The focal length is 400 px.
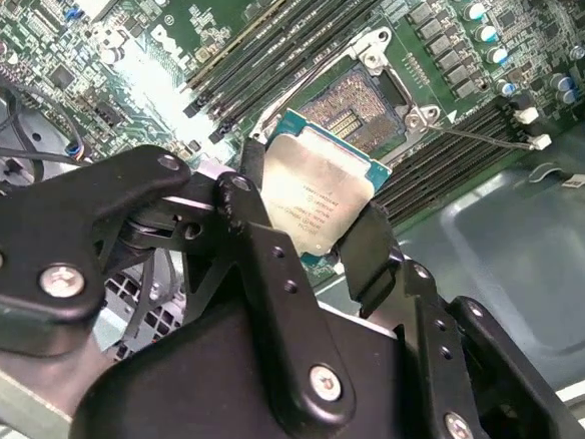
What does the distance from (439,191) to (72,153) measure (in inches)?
9.32

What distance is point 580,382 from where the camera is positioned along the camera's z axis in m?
0.144

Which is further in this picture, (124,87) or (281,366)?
(124,87)

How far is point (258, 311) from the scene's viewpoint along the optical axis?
73mm

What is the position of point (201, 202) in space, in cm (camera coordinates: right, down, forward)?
(-2.4, -0.4, 10.5)

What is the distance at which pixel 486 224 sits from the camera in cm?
24.6

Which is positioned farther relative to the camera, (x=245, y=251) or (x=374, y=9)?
(x=374, y=9)

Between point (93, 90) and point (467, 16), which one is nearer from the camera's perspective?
point (467, 16)

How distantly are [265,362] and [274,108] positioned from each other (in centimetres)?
19.7

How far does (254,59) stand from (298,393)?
0.206 m

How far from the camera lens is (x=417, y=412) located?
71mm

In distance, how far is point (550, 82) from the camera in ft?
0.777

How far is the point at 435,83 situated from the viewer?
23.6 centimetres

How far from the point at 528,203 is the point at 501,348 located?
167 millimetres

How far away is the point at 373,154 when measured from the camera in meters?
0.255

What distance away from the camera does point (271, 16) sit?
216mm

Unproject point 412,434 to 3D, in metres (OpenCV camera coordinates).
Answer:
(0.021, 0.037, 0.069)
